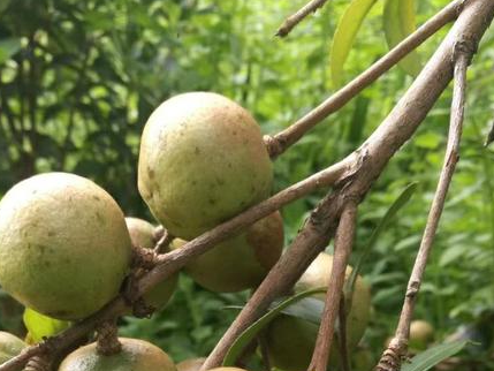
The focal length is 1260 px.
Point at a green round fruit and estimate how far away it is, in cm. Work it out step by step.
Location: (59, 244)
Edges: (14, 186), (104, 303)
Apparent size = sqrt((104 - 14)**2 + (303 - 186)**2) = 148 px
Actual size ~ 3.9 cm
Distance = focal length * actual size / apparent size = 1260 * 3.9 / 148 = 33.2 cm
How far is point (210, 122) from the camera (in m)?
0.341
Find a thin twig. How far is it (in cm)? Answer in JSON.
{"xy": [434, 214], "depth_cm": 32.0}
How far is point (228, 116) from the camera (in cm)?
34.5
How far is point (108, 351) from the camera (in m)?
0.342
